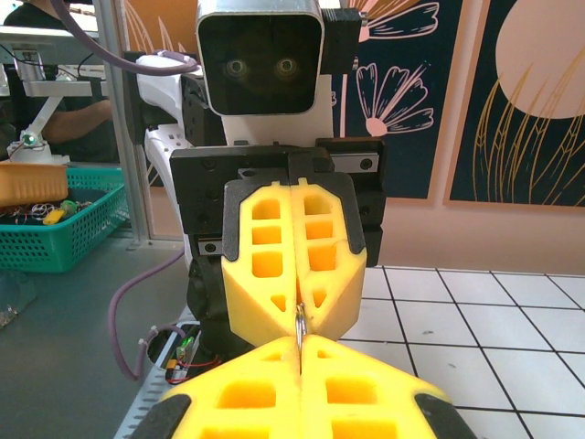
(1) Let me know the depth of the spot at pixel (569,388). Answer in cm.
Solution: 43.0 centimetres
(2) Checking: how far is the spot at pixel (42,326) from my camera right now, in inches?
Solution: 20.0 inches
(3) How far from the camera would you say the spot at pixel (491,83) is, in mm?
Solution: 617 millimetres
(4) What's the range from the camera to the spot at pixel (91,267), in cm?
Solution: 65.6 centimetres
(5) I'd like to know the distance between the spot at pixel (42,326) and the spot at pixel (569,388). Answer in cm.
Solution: 69.5 centimetres
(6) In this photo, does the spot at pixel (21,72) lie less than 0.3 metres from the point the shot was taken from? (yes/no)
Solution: No
